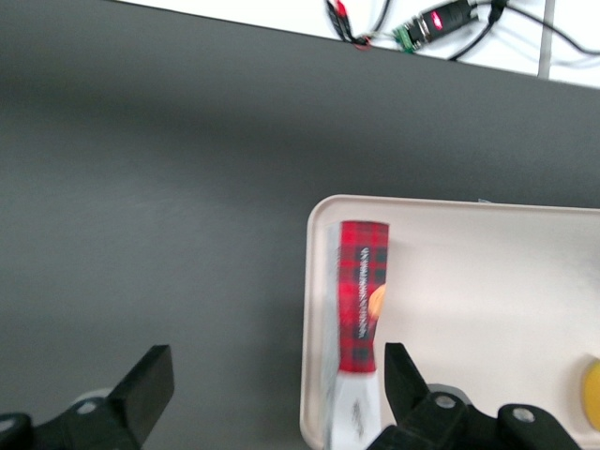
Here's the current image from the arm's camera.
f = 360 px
[request] Where along the depth axis is pixel (x=401, y=268), counting from the camera? Give it in cm.
[reply] 39.9 centimeters
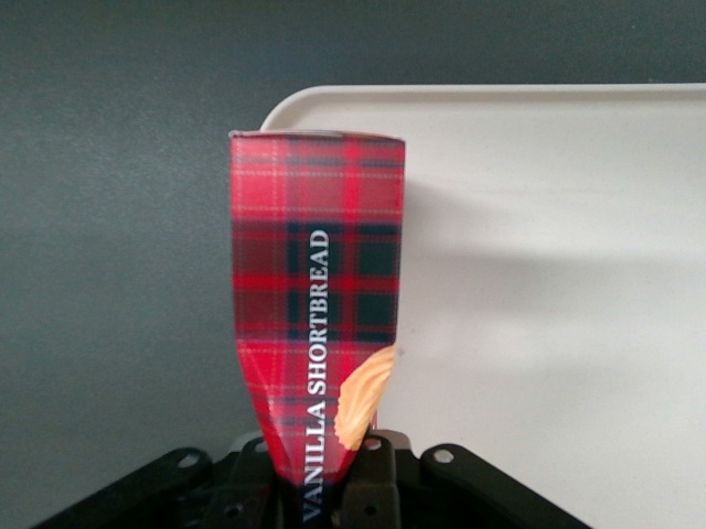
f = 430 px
[request] Where along the depth axis is pixel (x=442, y=256), counting from the camera? Give it in cm.
[reply] 21.8 centimeters
